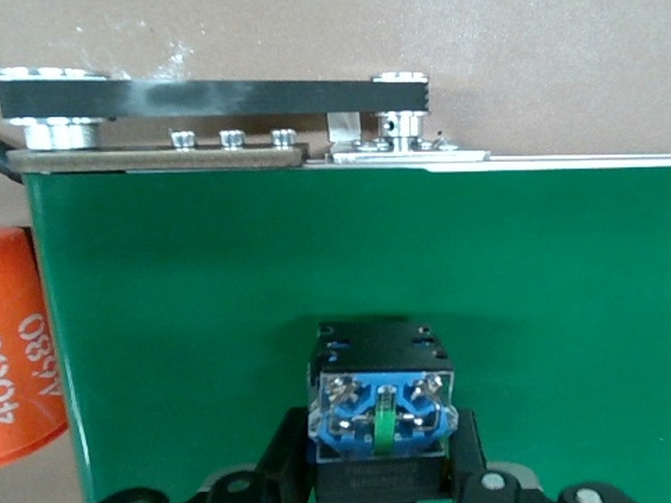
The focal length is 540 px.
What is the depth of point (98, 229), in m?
0.154
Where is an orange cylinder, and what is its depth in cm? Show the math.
Pixel: (16, 415)
Edge pixels: (16, 229), (16, 459)
Size in the image = 459 - 229 = 230 px
Physical size ~ 8.5 cm
Distance = focal length * physical size / size in the image = 540 * 8.5 / 230 = 20.0 cm
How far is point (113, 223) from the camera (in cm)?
15.4
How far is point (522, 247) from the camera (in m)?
0.167
